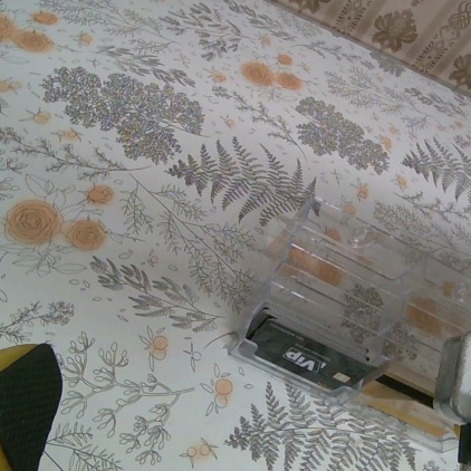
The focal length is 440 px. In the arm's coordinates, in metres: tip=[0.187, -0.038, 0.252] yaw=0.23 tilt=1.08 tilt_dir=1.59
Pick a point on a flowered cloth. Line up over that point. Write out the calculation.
Flowered cloth: at (123, 114)
Where the gripper would land: (131, 448)
Offset right in the picture ~ -0.052 m
Offset up in the picture ~ 0.282 m
Picture right, in the arm's axes = (cos(yaw), sin(yaw)) = (cos(0.23), sin(0.23)) = (0.974, 0.228)
Picture up, in the arm's axes = (-sin(yaw), cos(yaw)) = (-0.228, 0.974)
Move = offset right * picture right + offset up * picture up = -0.052 * (0.974, 0.228) + 0.282 * (-0.228, 0.974) = (-0.115, 0.263) m
Goal = tip + move = (0.187, -0.038) + (-0.115, 0.263) = (0.072, 0.225) m
Distance to move = sqrt((-0.115)**2 + 0.263**2) = 0.287 m
Lined up before moving (within 0.02 m)? 0.287 >= 0.02, so no
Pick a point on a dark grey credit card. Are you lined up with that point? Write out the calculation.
Dark grey credit card: at (318, 359)
Where the gripper would land: (131, 448)
Offset right in the picture ~ 0.121 m
Offset up in the picture ~ 0.058 m
Picture right, in the arm's axes = (cos(yaw), sin(yaw)) = (cos(0.23), sin(0.23)) = (0.974, 0.228)
Picture up, in the arm's axes = (-sin(yaw), cos(yaw)) = (-0.228, 0.974)
Move = offset right * picture right + offset up * picture up = 0.121 * (0.974, 0.228) + 0.058 * (-0.228, 0.974) = (0.105, 0.084) m
Goal = tip + move = (0.187, -0.038) + (0.105, 0.084) = (0.292, 0.046) m
Distance to move = sqrt(0.105**2 + 0.084**2) = 0.134 m
Lined up (within 0.02 m)? 0.134 >= 0.02, so no
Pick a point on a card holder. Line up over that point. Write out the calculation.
Card holder: at (380, 281)
Where the gripper would land: (131, 448)
Offset right in the picture ~ 0.213 m
Offset up in the picture ~ 0.148 m
Picture right, in the arm's axes = (cos(yaw), sin(yaw)) = (cos(0.23), sin(0.23)) = (0.974, 0.228)
Picture up, in the arm's axes = (-sin(yaw), cos(yaw)) = (-0.228, 0.974)
Move = offset right * picture right + offset up * picture up = 0.213 * (0.974, 0.228) + 0.148 * (-0.228, 0.974) = (0.174, 0.193) m
Goal = tip + move = (0.187, -0.038) + (0.174, 0.193) = (0.361, 0.155) m
Distance to move = sqrt(0.174**2 + 0.193**2) = 0.260 m
Lined up before moving (within 0.02 m)? 0.260 >= 0.02, so no
